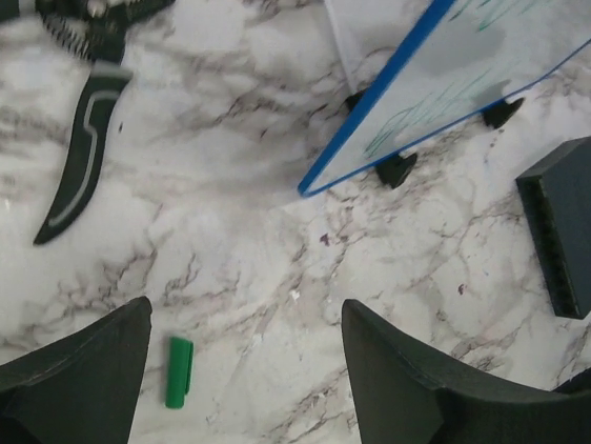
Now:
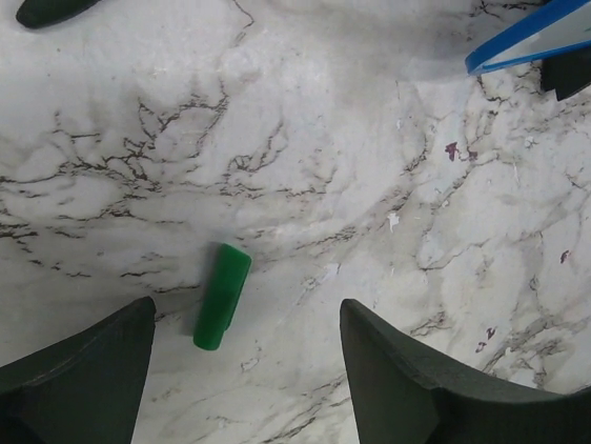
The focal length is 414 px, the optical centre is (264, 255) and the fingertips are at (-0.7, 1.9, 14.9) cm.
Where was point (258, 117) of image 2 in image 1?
[178, 255]
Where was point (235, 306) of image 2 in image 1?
[189, 375]
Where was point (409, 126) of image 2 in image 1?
[286, 233]
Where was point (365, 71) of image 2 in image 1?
[242, 210]
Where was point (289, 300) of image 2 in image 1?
[231, 366]
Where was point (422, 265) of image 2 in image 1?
[331, 321]
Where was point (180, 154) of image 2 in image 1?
[133, 288]
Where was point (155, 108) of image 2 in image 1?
[113, 267]
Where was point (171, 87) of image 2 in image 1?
[121, 253]
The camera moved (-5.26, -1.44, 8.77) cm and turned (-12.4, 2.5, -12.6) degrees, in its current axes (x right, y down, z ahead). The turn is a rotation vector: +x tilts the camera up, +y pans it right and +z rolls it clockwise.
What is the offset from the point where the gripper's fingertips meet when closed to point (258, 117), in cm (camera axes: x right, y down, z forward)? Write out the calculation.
Match in image 1: (178, 255)
Lens distortion: small
Without the rotation = (178, 255) rotated by (12.4, -2.5, 12.6) degrees = (169, 142)
Shift in x = 169 - 258 = -89 px
Pixels from centre = 169 - 264 = -95 px
Depth = (focal length * move right - pixels from centre * move ahead) / shift = (414 * (-5.26) - (-95) * 8.77) / (-89) = (-2177.64 - (-833.15)) / (-89) = -1344.49 / (-89) = 15.1 cm
Right of the camera = (x - centre x) * depth / focal length = (258 - 264) * 15.1 / 414 = -0.2 cm
Down from the camera = (y - centre y) * depth / focal length = (117 - 255) * 15.1 / 414 = -5.0 cm
Offset = (right, down, depth) - fingertips = (-0.2, -5.0, 15.1) - (-0.7, 1.9, 14.9) = (0.5, -6.9, 0.2) cm
Would the fingertips close on that exact spot? no
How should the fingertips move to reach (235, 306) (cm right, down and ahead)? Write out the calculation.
Match in image 1: (189, 375)
Lens distortion: small
Without the rotation = (189, 375) rotated by (12.4, -2.5, 12.6) degrees = (159, 263)
Shift in x = 159 - 235 = -76 px
Pixels from centre = 159 - 264 = -105 px
Depth = (focal length * move right - pixels from centre * move ahead) / shift = (414 * (-5.26) - (-105) * 8.77) / (-76) = (-2177.64 - (-920.85)) / (-76) = -1256.79 / (-76) = 16.5 cm
Right of the camera = (x - centre x) * depth / focal length = (235 - 264) * 16.5 / 414 = -1.2 cm
Down from the camera = (y - centre y) * depth / focal length = (306 - 255) * 16.5 / 414 = 2.0 cm
Offset = (right, down, depth) - fingertips = (-1.2, 2.0, 16.5) - (-0.7, 1.9, 14.9) = (-0.5, 0.1, 1.6) cm
Would the fingertips close on that exact spot? maybe
